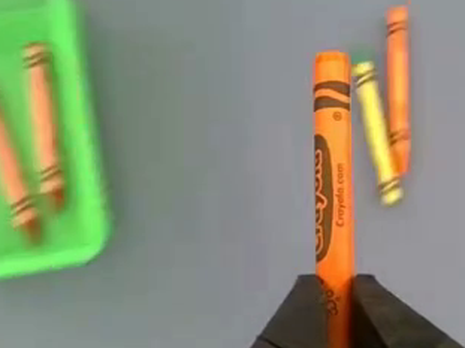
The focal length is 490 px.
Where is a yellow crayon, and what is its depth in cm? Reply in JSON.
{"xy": [367, 82], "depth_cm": 26.2}
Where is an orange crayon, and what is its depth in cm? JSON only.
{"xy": [332, 67], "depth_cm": 10.9}
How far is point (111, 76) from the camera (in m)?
0.26
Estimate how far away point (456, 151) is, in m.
0.27
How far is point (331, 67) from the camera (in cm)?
10.9
